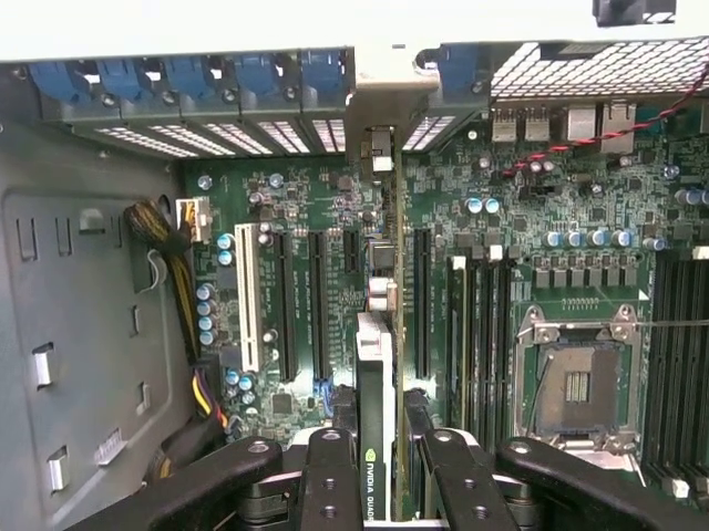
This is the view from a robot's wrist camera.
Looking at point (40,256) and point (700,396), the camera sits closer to point (40,256).
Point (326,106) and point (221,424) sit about 166 millimetres from each other.
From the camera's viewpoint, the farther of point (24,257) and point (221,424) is point (221,424).
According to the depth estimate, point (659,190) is 253 millimetres from the camera.
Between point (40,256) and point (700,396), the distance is 350 millimetres.
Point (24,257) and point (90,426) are 73 millimetres apart.
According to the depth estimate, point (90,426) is 171 millimetres from the camera.
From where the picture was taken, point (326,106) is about 146 millimetres away.
